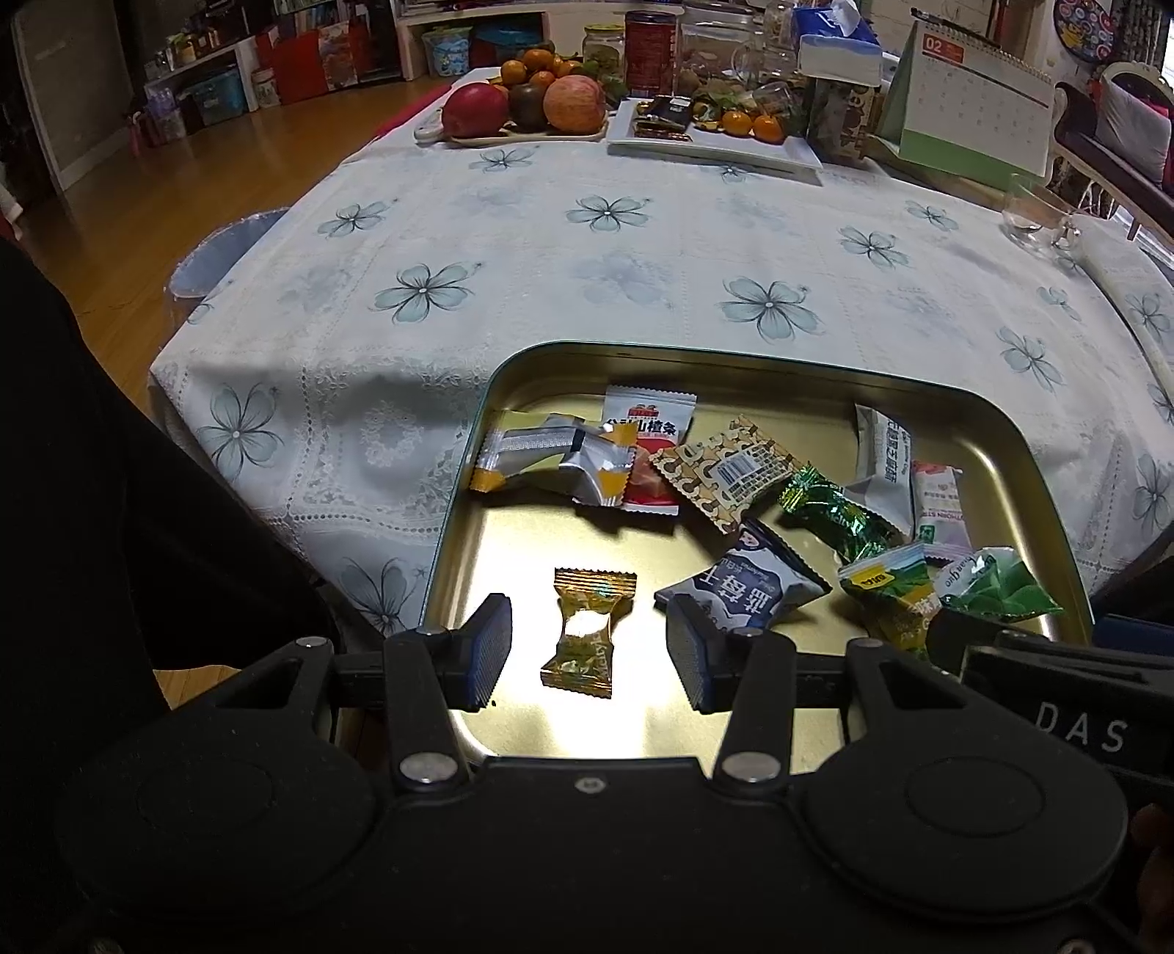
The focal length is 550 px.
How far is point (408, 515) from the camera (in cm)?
32.3
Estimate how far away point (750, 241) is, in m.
0.424
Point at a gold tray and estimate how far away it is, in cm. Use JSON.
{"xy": [507, 544], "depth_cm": 24.8}
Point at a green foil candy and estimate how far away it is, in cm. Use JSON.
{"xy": [817, 505], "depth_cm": 24.7}
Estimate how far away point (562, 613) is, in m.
0.220
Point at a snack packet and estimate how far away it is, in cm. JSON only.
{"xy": [588, 594], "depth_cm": 22.2}
